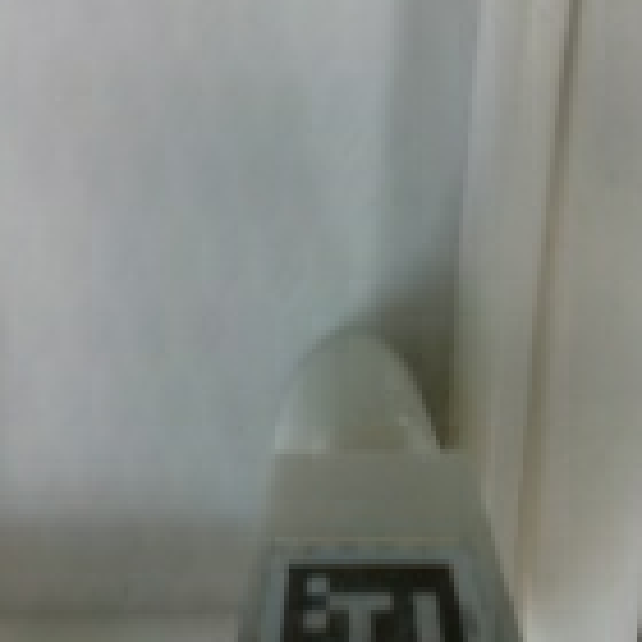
(1) Find a panel. Give the pixel, then the depth in centimetres.
Solution: (121, 254), 14 centimeters
(2) Based on this photo, what's the distance between pixel (190, 162) and pixel (552, 401)? Use centimetres.
Solution: 7 centimeters
(3) Find the depth of pixel (538, 341). Use centimetres.
Solution: 12 centimeters
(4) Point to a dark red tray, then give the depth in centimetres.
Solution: I can't tell, because I don't see any dark red tray.
